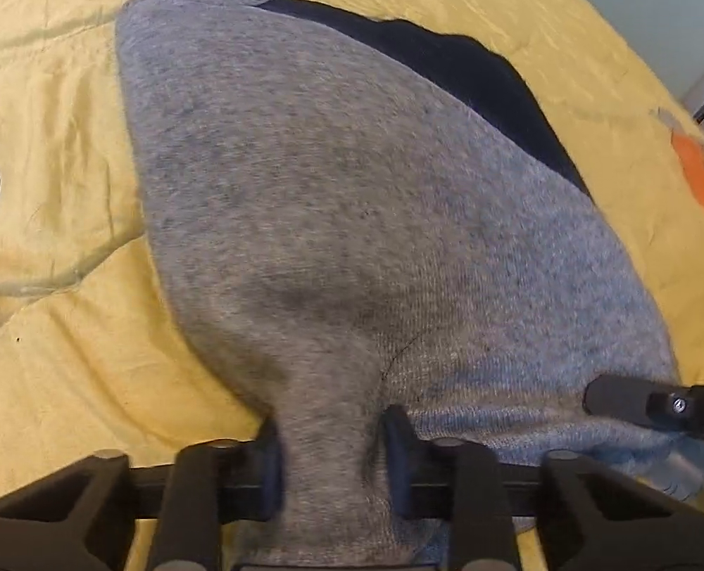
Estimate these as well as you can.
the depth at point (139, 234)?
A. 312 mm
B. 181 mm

B.

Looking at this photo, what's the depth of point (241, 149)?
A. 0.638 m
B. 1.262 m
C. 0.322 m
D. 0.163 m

D.

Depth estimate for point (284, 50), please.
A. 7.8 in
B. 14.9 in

A.

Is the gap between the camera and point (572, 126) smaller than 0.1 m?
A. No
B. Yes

A.

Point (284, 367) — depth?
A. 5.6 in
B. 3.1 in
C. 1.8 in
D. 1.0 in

A.

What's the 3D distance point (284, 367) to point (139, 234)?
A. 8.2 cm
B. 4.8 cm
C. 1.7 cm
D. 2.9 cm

A.

